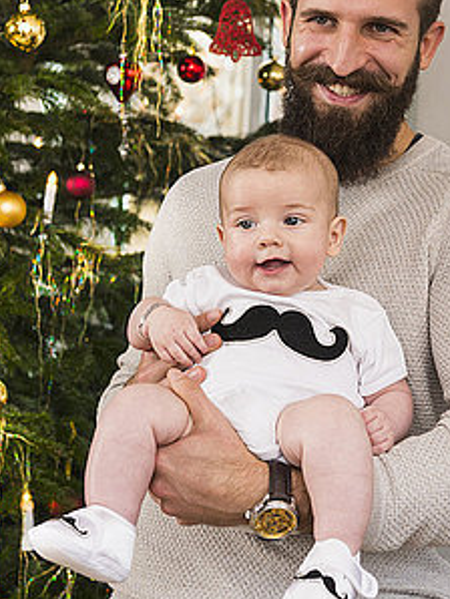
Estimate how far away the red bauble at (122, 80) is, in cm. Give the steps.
Opposite edges: (121, 63), (121, 102)
Physical size ≈ 7.2 cm
Size in the image = 102 - 63 = 39 px
Focal length ≈ 1280 px
Distance from the camera = focal length · physical size / size in the image = 1280 · 7.2 / 39 = 236.3 cm
